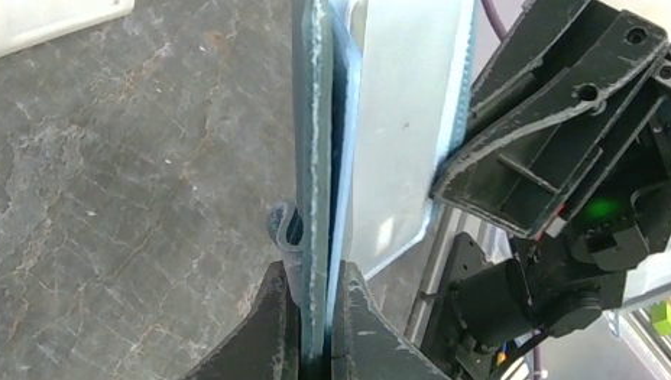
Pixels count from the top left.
### What is the distance between the camera and point <125, 127>? Give it in centimetres.
Approximately 38.5 centimeters.

### Depth comparison between point <262, 356> and point <224, 266>: which is farther?
My answer is point <224, 266>.

### i need the depth for point <6, 12>
Give it in centimetres.
It's roughly 30.6 centimeters from the lens.

